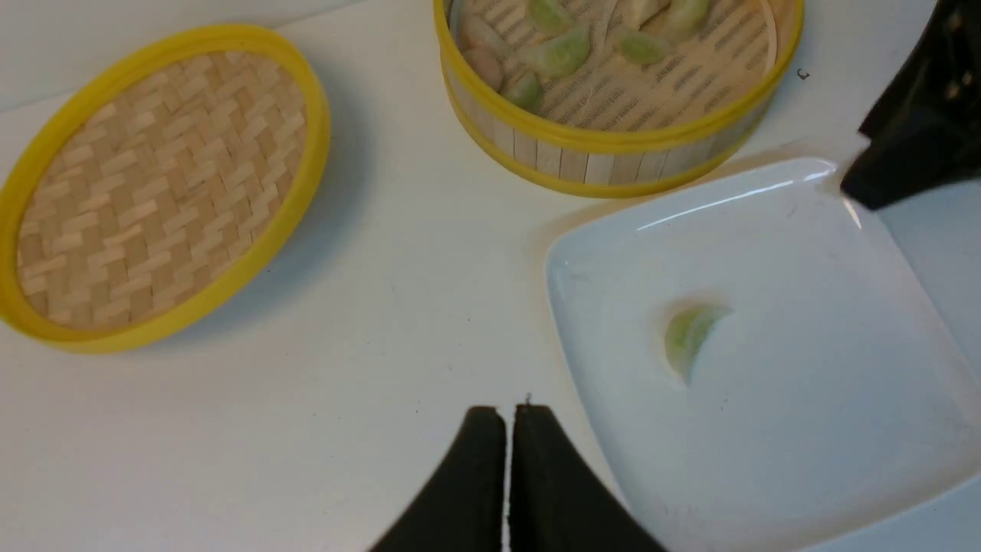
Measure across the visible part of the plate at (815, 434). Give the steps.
Physical size: about 24.1 cm
Edge pixels: (591, 424), (929, 299)
Apparent size = sqrt((929 - 591)^2 + (424 - 299)^2) = 360 px
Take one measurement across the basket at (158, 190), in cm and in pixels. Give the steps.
Physical size: about 25.7 cm
Edge pixels: (16, 328), (299, 54)
Apparent size = sqrt((299 - 16)^2 + (328 - 54)^2) = 394 px
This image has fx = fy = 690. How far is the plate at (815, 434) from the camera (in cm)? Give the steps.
Distance from the camera = focal length * physical size / apparent size = 690 * 24.1 / 360 = 46.2 cm
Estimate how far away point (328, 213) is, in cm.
50.9
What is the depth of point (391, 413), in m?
0.451
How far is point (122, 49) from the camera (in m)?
0.550
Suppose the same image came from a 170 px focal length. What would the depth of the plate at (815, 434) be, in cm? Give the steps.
Distance from the camera = focal length * physical size / apparent size = 170 * 24.1 / 360 = 11.4 cm
